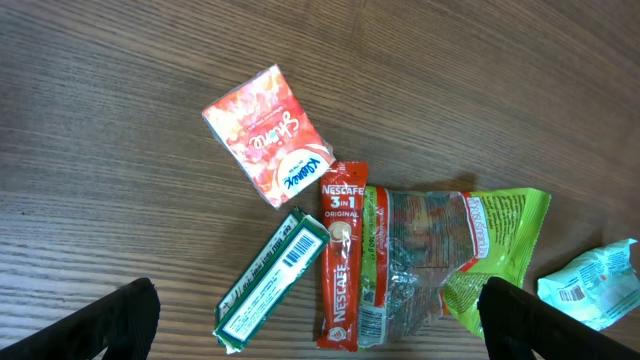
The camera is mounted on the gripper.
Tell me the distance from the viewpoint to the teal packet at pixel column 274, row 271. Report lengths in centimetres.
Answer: 21 cm
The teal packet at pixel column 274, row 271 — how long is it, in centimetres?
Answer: 10 cm
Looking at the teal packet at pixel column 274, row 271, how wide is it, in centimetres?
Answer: 3 cm
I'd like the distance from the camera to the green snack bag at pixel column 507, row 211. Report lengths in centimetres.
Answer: 26 cm
